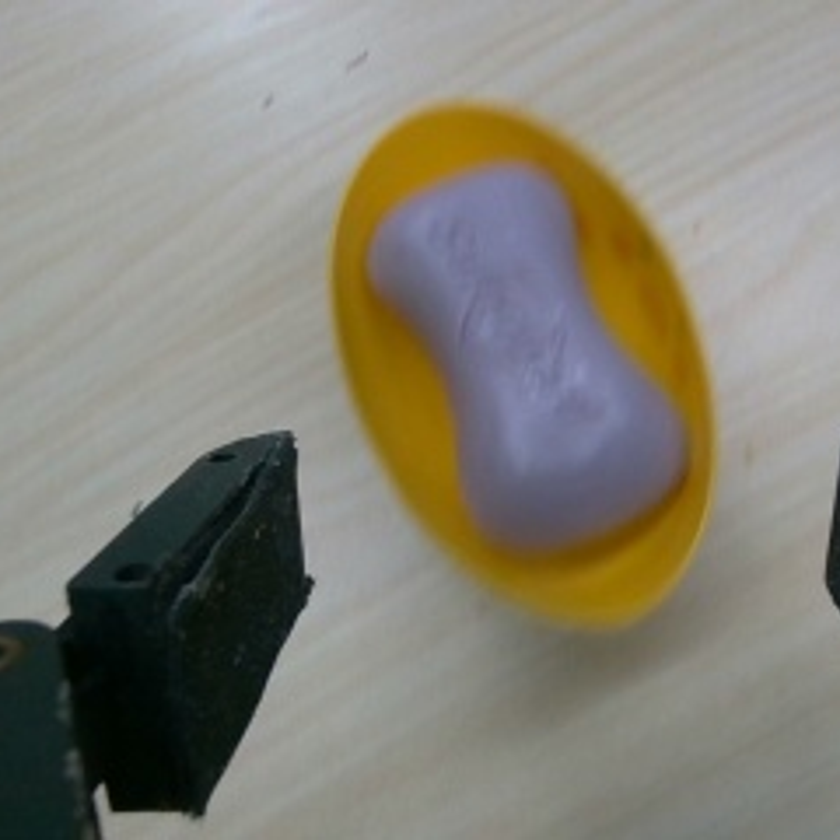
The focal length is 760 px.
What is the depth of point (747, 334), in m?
0.221
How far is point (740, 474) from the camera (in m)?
0.210
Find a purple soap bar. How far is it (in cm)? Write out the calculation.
Location: (526, 358)
Edge pixels: (435, 185), (607, 529)
Apparent size = sqrt((607 - 435)^2 + (529 - 185)^2) = 385 px
Physical size ≈ 8.7 cm
Depth = focal length * physical size / apparent size = 760 * 8.7 / 385 = 17.2 cm
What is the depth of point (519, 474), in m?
0.157
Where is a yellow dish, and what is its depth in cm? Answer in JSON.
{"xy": [369, 376], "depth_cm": 16.9}
